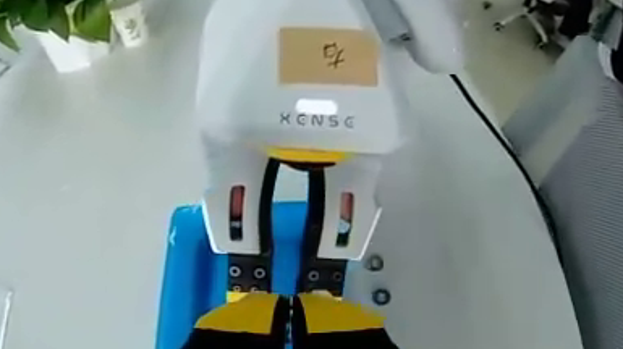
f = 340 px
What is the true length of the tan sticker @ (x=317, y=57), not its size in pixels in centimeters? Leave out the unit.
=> 2.5
